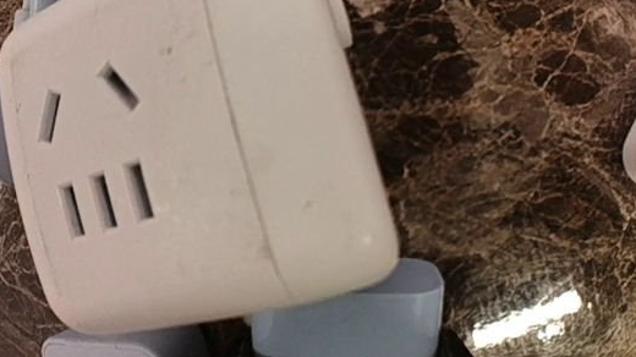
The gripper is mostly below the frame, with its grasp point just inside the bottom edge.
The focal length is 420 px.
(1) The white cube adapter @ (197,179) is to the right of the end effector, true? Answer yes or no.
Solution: no
